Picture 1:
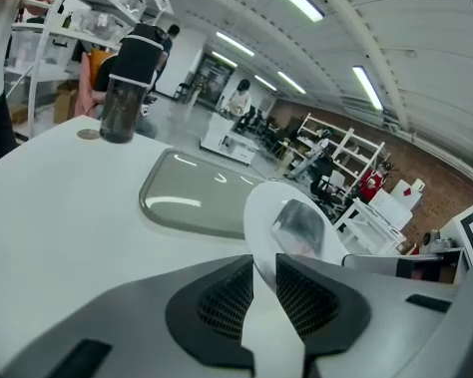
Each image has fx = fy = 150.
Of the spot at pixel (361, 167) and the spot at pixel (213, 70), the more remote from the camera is the spot at pixel (213, 70).
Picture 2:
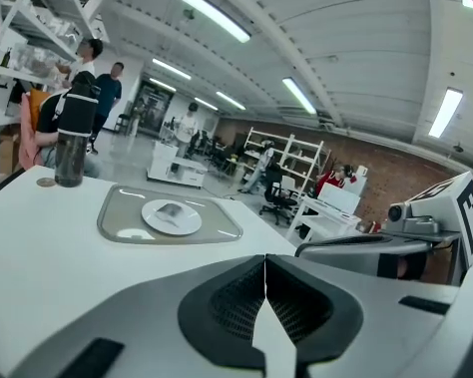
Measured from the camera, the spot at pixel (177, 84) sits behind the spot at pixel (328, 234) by 3.46 m.
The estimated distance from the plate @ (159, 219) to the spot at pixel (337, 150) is 4.28 m.
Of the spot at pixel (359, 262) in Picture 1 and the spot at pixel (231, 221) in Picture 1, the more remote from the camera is the spot at pixel (231, 221) in Picture 1.
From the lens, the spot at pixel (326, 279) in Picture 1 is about 0.07 m away.
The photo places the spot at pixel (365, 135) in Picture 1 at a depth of 3.00 m.
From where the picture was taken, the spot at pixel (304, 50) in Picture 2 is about 1.68 m away.
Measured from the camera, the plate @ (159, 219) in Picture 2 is 0.35 m away.
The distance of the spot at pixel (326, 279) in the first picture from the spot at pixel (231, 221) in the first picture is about 0.22 m.
